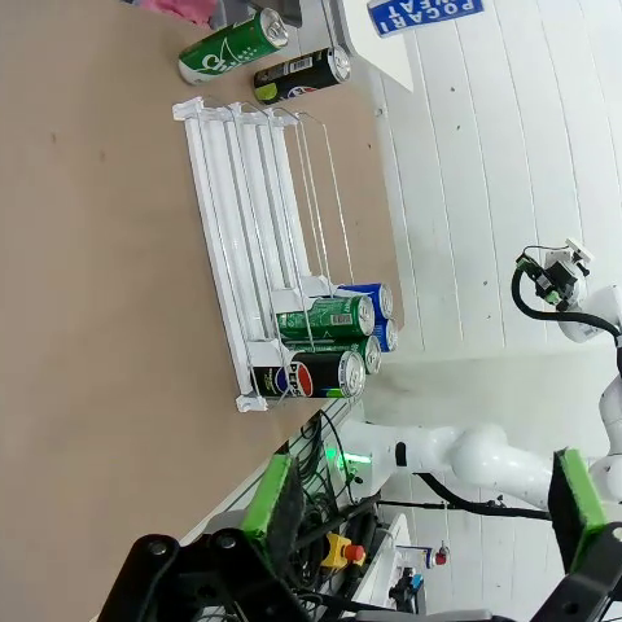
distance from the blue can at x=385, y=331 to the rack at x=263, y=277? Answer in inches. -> Somewhere around 7.3in.
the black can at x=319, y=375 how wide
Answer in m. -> Around 0.052m, I'd say.
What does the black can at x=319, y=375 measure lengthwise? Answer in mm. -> Around 137mm long.
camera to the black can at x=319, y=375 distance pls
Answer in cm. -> About 53.0cm from the camera.
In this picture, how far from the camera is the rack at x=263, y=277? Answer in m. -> Roughly 0.621m.
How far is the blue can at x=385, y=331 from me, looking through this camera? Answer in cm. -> Somewhere near 65.9cm.
